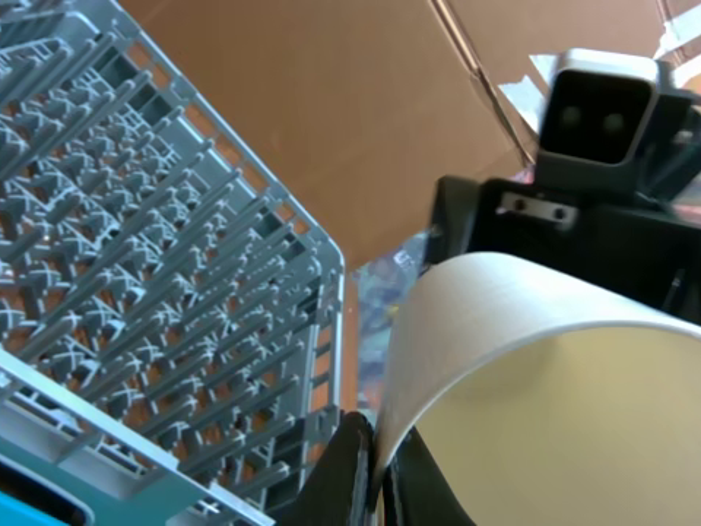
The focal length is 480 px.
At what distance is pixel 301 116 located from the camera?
2.813 ft

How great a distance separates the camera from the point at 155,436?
1.362 ft

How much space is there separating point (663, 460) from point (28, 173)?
537mm

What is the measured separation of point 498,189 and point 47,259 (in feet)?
1.276

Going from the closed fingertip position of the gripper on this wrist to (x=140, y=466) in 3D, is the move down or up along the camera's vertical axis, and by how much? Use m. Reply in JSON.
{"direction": "down", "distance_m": 0.102}

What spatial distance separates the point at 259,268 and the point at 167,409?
26.5 centimetres

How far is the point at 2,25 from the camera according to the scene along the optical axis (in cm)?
47.1

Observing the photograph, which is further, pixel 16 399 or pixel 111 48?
pixel 111 48

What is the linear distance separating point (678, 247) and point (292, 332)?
50.2cm

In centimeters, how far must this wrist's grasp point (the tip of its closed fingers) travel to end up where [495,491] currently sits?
5.2

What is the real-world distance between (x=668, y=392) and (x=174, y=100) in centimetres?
67.4

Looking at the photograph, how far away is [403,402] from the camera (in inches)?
3.22

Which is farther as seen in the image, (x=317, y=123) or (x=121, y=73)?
(x=317, y=123)

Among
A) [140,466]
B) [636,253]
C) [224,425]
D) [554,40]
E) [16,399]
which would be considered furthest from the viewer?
[554,40]

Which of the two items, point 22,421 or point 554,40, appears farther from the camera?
point 554,40

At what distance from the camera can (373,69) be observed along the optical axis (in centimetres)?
82.2

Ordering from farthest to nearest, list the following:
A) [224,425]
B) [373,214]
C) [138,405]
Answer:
[373,214]
[224,425]
[138,405]

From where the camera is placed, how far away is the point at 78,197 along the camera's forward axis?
46.9 cm

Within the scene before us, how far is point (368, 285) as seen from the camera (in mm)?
1033

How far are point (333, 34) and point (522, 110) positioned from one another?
36.4 centimetres

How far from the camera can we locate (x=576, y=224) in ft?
0.693

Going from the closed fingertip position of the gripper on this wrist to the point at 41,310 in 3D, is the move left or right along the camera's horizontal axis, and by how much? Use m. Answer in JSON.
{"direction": "left", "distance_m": 0.254}

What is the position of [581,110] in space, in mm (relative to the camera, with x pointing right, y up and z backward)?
(98, 65, -195)

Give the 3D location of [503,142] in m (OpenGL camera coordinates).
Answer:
(0.291, 0.230, -0.887)

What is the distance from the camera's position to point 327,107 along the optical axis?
853 millimetres

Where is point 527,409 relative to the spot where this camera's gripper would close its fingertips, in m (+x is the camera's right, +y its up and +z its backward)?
(0.047, -0.008, -0.038)

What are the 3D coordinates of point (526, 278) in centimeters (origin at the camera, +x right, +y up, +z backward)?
(3.9, -0.3, -10.4)
